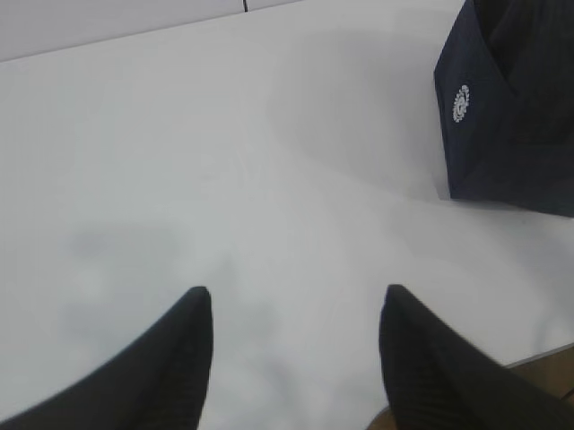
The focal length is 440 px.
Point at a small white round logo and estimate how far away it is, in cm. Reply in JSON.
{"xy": [461, 103], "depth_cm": 43.2}
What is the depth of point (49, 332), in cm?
40.1
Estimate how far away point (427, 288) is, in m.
0.399
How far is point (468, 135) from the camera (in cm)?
40.5
